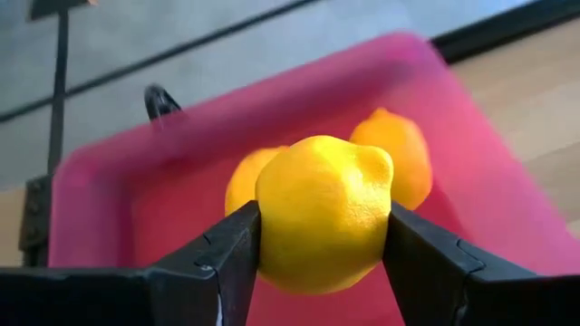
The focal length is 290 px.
Moving the yellow lemon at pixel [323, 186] horizontally to reach the pink tray at pixel [140, 182]: right or left?
a) right b) left
Answer:
b)
Given a maximum jaw aperture of 17 mm, is the yellow lemon too wide to be grasped between the jaws?
a) No b) Yes
Answer:
b)
Would carrying the yellow lemon to the pink tray at pixel [140, 182] move it farther from the camera or closer to the camera?
a) farther b) closer
Answer:
a)
